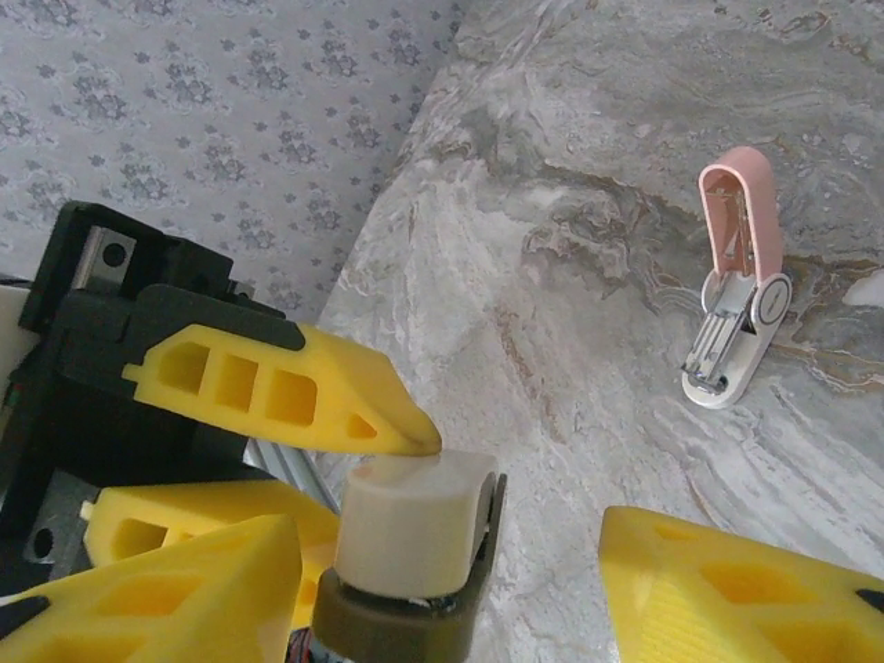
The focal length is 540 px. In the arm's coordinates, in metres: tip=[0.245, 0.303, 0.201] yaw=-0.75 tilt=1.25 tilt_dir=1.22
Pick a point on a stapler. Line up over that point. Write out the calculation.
Stapler: pixel (416, 518)
Going straight down, the gripper lands at: (449, 536)
Error right in the image ~ 0.008 m (measured in the arm's xy plane; from this camera angle, the point appears left of the landing spot)
Error up in the image ~ -0.001 m
Image right, in the arm's axes = (cos(yaw), sin(yaw)) = (cos(-0.75), sin(-0.75)) = (0.732, -0.682)
Image up, in the arm's axes = (-sin(yaw), cos(yaw)) = (0.682, 0.732)
Move = error right * image right + error up * image up = 0.008 * (0.732, -0.682) + (-0.001) * (0.682, 0.732) = (0.005, -0.006) m
Target = tip + move = (0.245, 0.303) + (0.005, -0.006) = (0.250, 0.297) m
Distance to move = sqrt(0.005**2 + (-0.006)**2) = 0.008 m
Lined up before moving (within 0.02 m)? 0.008 < 0.02, so yes
